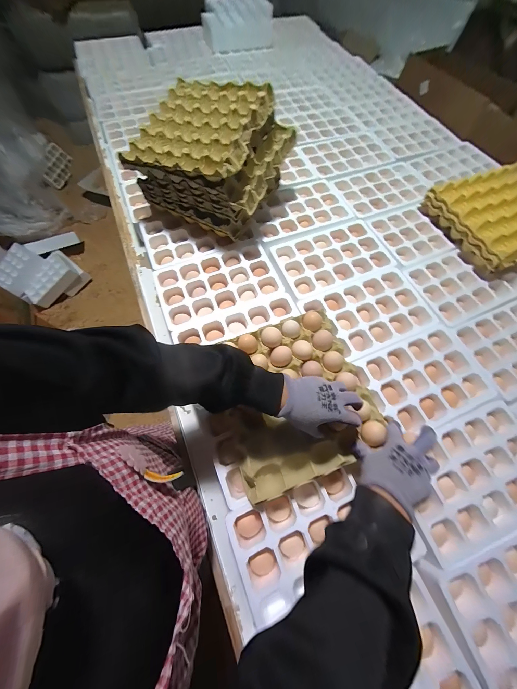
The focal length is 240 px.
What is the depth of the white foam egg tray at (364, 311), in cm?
58.0
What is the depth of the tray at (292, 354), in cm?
46.5
